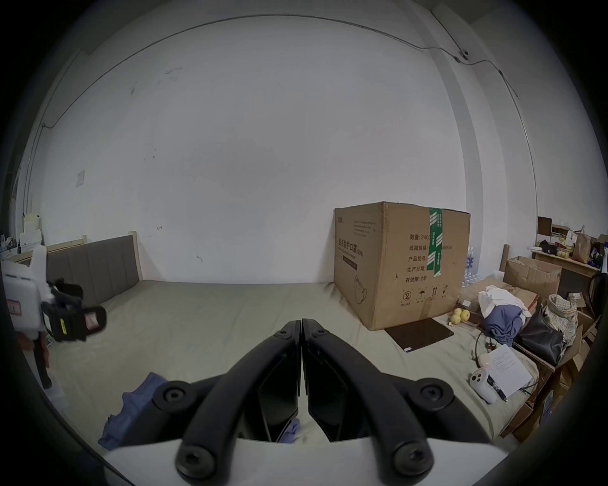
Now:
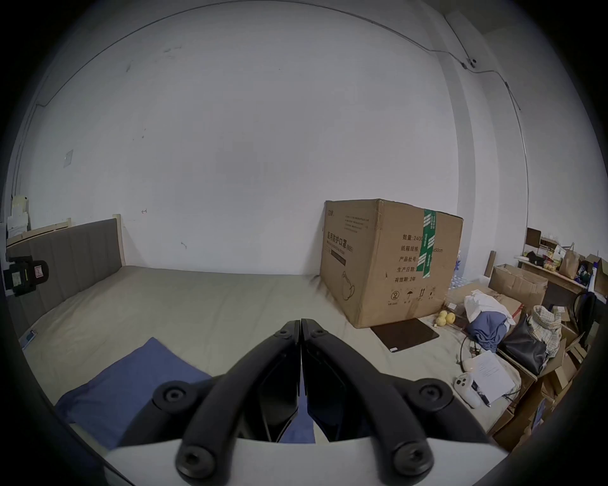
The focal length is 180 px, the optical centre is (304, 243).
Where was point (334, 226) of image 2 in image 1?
[344, 232]
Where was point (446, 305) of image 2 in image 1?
[460, 303]
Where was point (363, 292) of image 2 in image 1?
[374, 294]
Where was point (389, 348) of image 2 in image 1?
[404, 348]
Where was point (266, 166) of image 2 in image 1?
[274, 178]
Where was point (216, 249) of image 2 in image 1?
[231, 261]
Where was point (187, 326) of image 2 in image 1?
[205, 334]
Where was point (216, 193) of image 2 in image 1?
[228, 207]
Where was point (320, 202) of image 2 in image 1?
[329, 210]
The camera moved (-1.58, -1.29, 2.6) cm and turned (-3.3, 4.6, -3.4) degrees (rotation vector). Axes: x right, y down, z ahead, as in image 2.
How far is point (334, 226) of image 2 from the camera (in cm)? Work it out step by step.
In image 1: (344, 232)
Lens distortion: small
Without the rotation = (344, 232) rotated by (3.3, -4.6, 3.4) degrees = (330, 224)
Parallax in x = 330 - 334 = -4 px, too small to triangulate
Depth ≈ 96.7 cm
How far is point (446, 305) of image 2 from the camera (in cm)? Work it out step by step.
In image 1: (460, 303)
Lens distortion: too large to triangulate
Depth ≈ 71.1 cm
